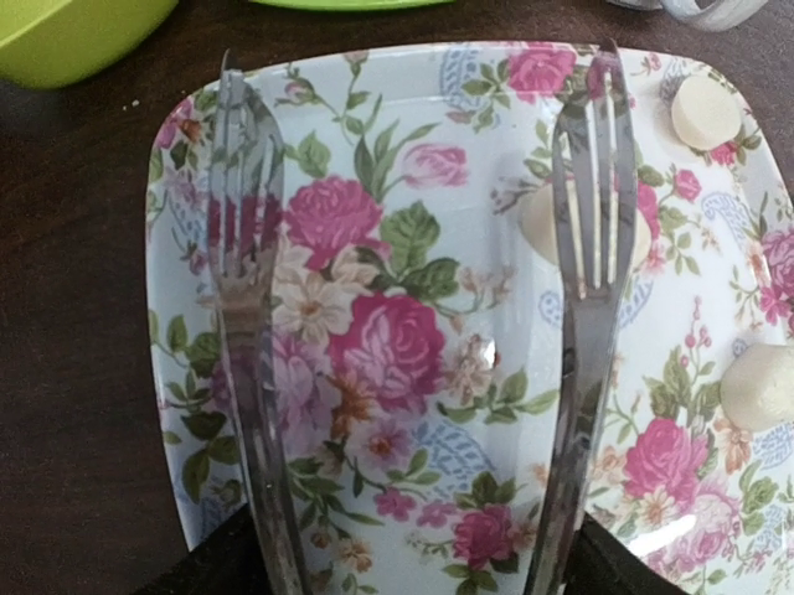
<question>How far ahead, along the approach direction, is the round white sweet @ (707, 117) from the gripper fingers?</question>
<answer>roughly 7.0 centimeters</answer>
<question>What's the left-right and up-down distance between where the gripper is pointing and the round white sweet @ (707, 117)?</question>
<answer>10.7 centimeters to the right; 10.4 centimeters up</answer>
